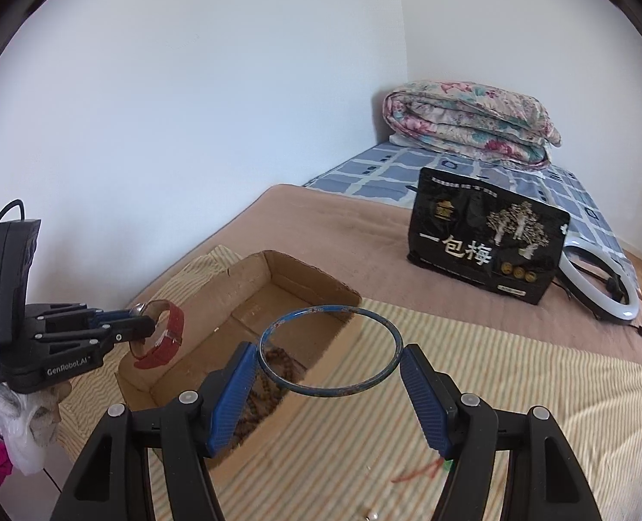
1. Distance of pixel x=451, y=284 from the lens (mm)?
Looks like 360 mm.
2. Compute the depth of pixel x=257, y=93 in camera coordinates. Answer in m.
Around 0.521 m.
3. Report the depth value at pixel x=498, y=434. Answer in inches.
Roughly 2.2 in from the viewpoint.
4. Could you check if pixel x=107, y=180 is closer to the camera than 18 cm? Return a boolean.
false
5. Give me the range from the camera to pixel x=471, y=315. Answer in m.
Approximately 0.311 m.
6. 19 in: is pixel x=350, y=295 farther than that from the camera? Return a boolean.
false
